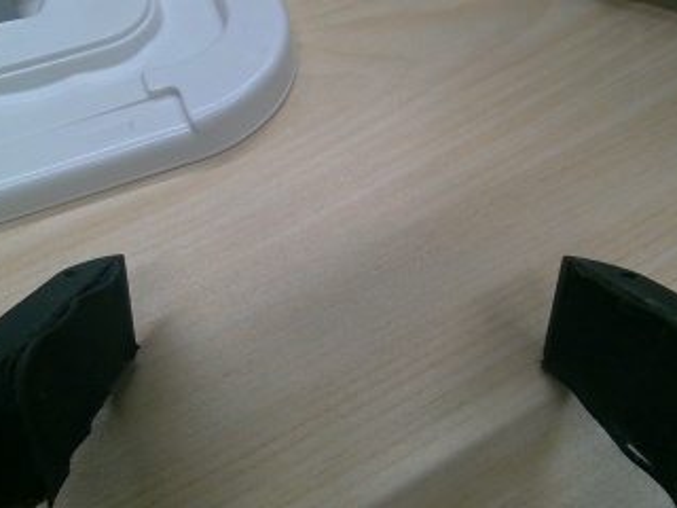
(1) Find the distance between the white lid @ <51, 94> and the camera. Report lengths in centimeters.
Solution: 11.8 centimeters
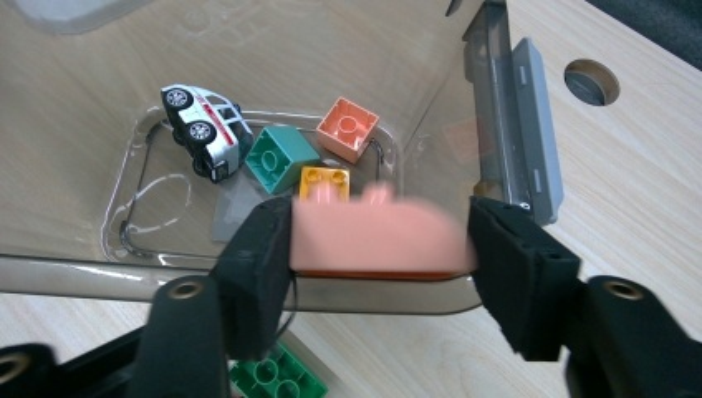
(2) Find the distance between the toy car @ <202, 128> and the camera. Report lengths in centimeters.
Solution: 21.3 centimeters
